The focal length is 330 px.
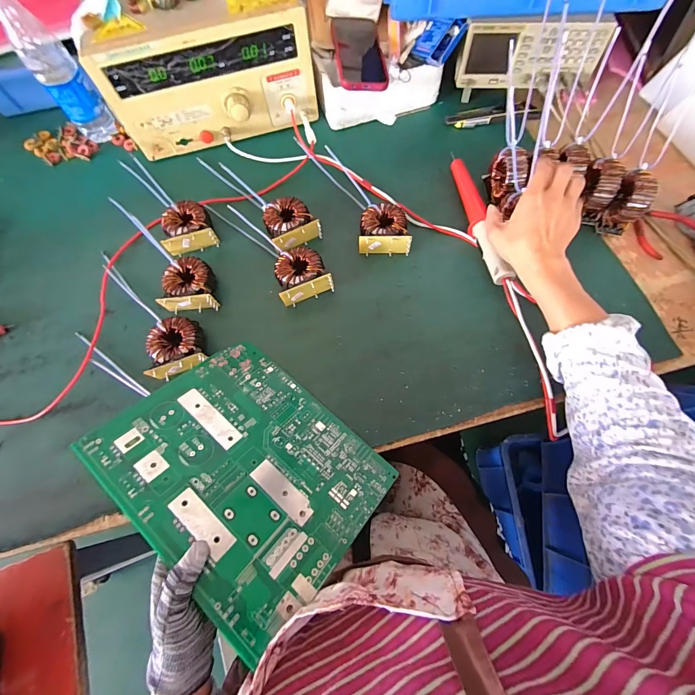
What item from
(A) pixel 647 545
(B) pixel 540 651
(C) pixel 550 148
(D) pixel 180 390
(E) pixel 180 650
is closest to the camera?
(B) pixel 540 651

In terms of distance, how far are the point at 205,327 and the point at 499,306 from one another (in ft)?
1.387

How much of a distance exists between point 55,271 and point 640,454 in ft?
2.638

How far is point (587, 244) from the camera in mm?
507

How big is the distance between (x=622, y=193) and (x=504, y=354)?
0.279 meters

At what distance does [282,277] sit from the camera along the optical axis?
47.3 centimetres

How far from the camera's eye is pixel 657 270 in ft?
1.582

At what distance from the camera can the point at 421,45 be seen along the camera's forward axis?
54.9cm

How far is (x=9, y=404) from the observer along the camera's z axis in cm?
46.3

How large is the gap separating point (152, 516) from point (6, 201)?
64.5cm

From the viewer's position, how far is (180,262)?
1.572ft

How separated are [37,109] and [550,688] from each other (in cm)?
108.9

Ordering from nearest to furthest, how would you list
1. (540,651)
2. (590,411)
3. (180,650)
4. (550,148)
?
(540,651) < (180,650) < (590,411) < (550,148)

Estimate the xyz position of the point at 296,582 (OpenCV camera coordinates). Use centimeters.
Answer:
(-5.0, 22.6, 31.8)

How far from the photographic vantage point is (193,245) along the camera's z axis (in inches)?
20.68

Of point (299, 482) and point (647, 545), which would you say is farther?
point (299, 482)

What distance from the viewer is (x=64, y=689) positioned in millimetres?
356

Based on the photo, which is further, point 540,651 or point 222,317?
point 222,317

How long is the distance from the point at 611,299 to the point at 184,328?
611 millimetres

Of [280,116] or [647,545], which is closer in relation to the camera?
[647,545]

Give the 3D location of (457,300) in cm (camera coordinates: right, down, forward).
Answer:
(15.8, -6.7, 47.6)

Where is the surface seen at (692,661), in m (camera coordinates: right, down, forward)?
(0.171, 0.156, 0.164)

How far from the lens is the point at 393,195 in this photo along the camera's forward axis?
21.73 inches
